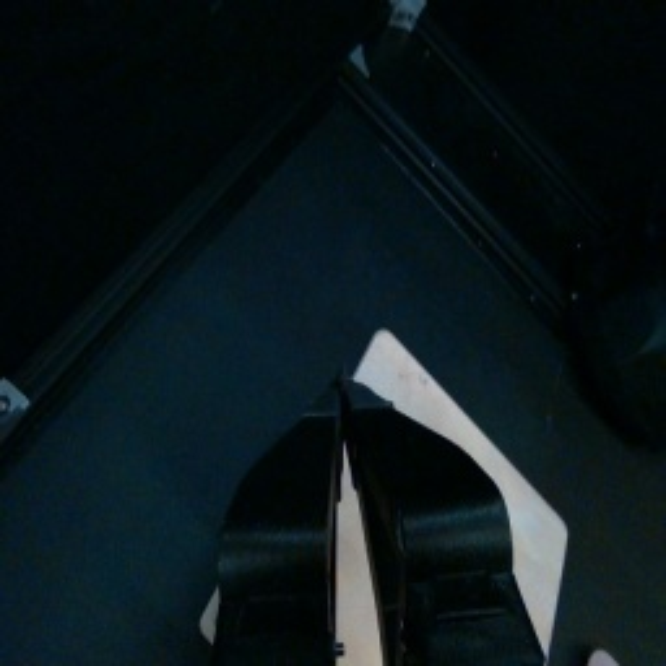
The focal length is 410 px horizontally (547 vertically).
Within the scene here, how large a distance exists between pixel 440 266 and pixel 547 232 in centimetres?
17.4

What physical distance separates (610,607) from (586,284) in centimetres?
25.3

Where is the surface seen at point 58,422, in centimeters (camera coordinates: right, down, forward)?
(-17.2, 4.1, 25.2)

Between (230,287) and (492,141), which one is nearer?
(230,287)

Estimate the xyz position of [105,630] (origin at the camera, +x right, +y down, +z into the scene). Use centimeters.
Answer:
(-13.1, 12.7, 23.1)

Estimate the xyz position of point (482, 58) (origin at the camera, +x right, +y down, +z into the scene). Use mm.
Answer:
(196, -275, 534)

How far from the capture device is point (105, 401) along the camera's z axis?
10.45 inches

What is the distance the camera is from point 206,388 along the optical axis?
0.960ft

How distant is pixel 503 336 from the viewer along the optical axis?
419 mm

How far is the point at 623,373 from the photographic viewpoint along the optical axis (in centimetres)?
41.4

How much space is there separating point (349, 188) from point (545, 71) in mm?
304

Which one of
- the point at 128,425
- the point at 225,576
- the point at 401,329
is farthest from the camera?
the point at 401,329

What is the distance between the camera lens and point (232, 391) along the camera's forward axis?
29.9 cm

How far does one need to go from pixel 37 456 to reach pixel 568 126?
2.015 ft

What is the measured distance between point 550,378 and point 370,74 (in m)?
0.316

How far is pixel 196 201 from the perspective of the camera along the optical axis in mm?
319

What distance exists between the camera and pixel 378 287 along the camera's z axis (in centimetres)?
37.7

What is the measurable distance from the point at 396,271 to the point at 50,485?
0.296 metres

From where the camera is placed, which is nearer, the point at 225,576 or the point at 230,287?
the point at 225,576

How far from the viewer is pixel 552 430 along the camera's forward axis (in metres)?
0.407

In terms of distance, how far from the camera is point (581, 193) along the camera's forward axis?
1.783 feet

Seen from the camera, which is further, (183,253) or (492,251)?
(492,251)

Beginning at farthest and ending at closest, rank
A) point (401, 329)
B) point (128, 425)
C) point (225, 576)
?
point (401, 329) → point (128, 425) → point (225, 576)
